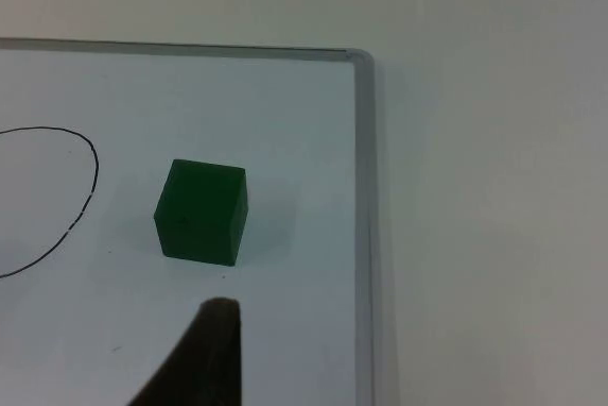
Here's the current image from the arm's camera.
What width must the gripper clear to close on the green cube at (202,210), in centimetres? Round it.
The green cube at (202,210): about 6 cm.

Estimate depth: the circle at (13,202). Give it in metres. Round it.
Approximately 0.47 m.

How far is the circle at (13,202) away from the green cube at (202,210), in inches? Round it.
Close to 6 in.

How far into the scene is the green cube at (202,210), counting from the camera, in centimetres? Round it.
About 40 cm.

